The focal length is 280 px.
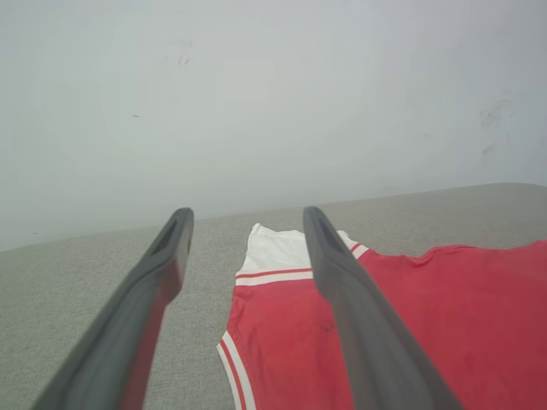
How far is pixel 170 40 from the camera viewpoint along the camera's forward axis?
483 mm

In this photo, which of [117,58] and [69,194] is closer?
[117,58]

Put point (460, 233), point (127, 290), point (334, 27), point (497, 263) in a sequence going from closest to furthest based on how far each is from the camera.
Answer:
point (127, 290) < point (497, 263) < point (460, 233) < point (334, 27)

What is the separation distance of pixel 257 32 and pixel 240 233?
1.232 feet

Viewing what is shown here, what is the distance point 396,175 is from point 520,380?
1.797ft

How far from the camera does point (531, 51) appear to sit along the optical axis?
2.118 feet

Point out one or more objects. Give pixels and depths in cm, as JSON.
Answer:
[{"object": "garment", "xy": [465, 319], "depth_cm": 27.2}]

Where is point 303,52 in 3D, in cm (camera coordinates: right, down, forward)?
(6.0, -29.9, 54.0)

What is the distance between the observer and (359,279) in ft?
0.24

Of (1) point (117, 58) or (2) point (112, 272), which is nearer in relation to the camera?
(2) point (112, 272)

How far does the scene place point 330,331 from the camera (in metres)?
0.26

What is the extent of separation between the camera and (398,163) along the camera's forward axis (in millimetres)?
699

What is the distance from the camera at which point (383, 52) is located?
57.4 cm

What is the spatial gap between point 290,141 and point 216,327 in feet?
1.45

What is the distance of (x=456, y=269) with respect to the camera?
0.33m

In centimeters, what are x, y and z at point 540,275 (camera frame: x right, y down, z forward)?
(30.1, 8.0, 31.8)

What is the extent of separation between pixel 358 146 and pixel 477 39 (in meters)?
0.34

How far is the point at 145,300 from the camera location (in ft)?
0.23
